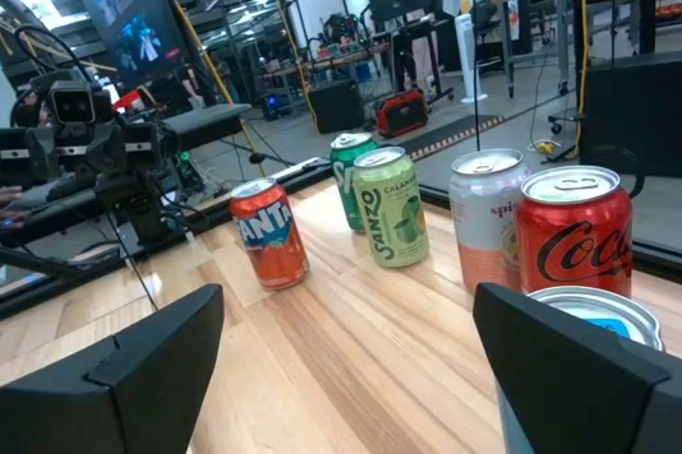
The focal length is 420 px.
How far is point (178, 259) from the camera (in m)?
0.67
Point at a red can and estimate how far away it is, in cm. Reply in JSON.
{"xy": [259, 204], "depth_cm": 44.2}
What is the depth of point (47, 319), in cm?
60.2
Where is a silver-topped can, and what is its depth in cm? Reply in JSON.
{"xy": [489, 172], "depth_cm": 31.6}
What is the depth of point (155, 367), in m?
0.07
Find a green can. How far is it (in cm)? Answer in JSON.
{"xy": [385, 179], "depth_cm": 41.1}
